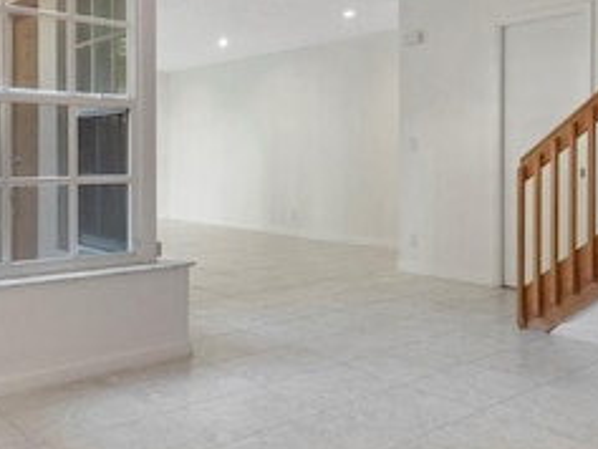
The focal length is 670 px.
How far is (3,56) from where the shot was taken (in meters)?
3.50

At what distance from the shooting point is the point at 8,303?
3511 millimetres

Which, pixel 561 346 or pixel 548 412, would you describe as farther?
pixel 561 346

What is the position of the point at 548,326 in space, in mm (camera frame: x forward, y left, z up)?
(4200, -1637, -662)

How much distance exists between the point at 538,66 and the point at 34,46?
3.69m

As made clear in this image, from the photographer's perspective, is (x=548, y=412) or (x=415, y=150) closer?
(x=548, y=412)

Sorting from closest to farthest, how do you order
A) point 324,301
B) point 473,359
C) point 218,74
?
point 473,359 → point 324,301 → point 218,74

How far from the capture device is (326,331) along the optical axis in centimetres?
450

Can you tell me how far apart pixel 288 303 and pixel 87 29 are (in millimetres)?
2558

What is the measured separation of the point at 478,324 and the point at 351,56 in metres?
4.85

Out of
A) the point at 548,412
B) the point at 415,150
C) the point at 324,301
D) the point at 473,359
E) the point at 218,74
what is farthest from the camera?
the point at 218,74

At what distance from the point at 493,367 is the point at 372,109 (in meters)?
5.09

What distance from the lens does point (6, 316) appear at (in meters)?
3.51

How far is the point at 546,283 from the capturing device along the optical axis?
4239 mm

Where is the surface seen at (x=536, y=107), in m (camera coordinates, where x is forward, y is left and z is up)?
(5.29, -2.00, 0.98)

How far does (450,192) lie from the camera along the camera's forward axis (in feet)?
20.0

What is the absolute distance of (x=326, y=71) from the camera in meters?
8.82

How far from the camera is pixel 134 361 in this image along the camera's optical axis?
3.90 meters

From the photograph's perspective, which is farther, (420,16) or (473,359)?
(420,16)

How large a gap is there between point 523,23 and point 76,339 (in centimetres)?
404

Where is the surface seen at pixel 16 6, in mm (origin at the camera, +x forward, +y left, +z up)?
(3502, 1316, 1072)

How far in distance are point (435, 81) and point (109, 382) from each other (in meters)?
3.90

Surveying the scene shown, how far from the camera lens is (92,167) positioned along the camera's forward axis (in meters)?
3.83
